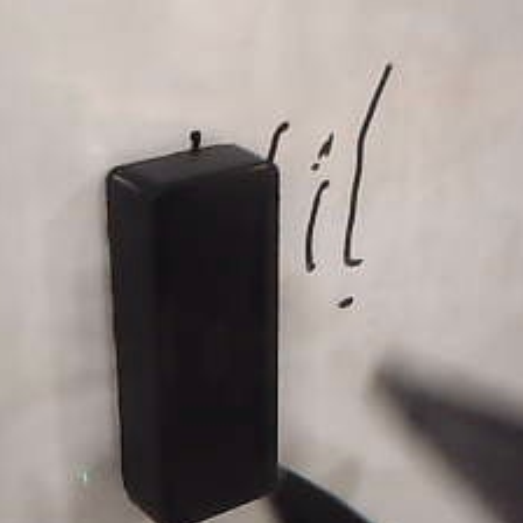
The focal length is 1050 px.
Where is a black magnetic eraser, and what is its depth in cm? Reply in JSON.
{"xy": [192, 215], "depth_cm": 31.4}
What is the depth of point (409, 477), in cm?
45.4
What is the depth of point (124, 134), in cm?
32.8
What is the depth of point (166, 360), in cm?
33.0
